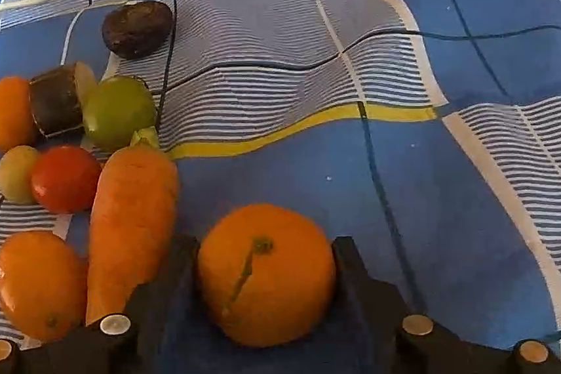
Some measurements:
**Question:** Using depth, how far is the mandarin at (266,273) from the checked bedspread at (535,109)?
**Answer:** Somewhere around 0.144 m.

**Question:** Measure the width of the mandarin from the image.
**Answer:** Probably around 0.036 m.

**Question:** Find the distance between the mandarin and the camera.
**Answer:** Somewhere near 0.095 m.

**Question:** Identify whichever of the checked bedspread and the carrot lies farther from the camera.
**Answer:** The checked bedspread is the farther one.

